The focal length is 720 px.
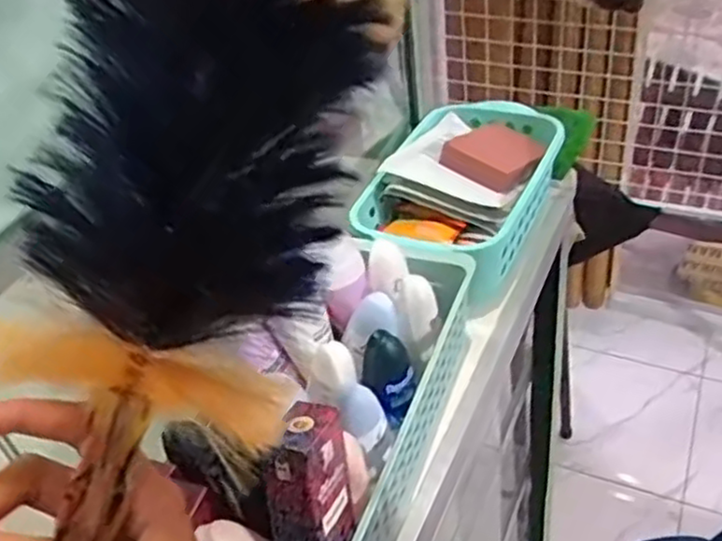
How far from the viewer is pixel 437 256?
0.557m

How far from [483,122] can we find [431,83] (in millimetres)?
825

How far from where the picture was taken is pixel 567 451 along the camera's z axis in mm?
1689

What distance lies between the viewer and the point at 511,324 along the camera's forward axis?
0.667 meters

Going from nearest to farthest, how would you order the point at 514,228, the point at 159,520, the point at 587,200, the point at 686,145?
the point at 159,520 → the point at 514,228 → the point at 587,200 → the point at 686,145

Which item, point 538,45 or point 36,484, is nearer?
point 36,484

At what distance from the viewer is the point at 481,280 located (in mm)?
614

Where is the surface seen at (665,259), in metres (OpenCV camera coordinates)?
(0.902, -0.032, 2.078)

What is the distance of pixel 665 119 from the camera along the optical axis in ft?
4.706

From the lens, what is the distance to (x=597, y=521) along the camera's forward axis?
60.09 inches

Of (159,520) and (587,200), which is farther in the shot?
(587,200)

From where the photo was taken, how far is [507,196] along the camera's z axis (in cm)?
65.6

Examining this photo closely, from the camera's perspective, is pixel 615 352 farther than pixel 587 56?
Yes

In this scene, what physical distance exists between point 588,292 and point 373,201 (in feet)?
4.484

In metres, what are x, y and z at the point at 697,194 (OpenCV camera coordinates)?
(0.717, -0.162, 1.491)

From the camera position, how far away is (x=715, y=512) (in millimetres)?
1531

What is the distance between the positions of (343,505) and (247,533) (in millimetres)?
53

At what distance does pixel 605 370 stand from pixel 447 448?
1.461m

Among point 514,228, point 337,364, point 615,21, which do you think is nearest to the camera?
point 337,364

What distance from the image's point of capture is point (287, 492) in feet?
1.179

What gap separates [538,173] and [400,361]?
27.1cm

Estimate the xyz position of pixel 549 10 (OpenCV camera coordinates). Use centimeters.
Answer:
(35.7, -49.2, 133.9)

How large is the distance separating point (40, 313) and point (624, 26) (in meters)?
1.297
